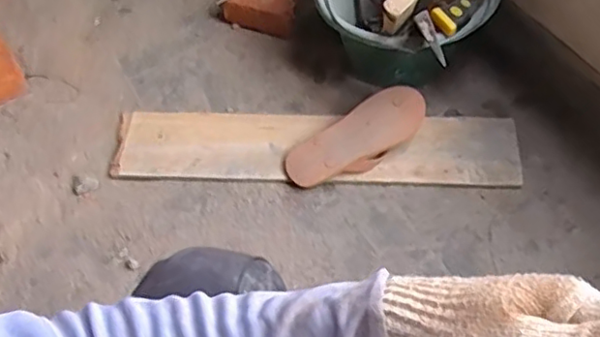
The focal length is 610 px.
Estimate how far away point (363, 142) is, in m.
0.896
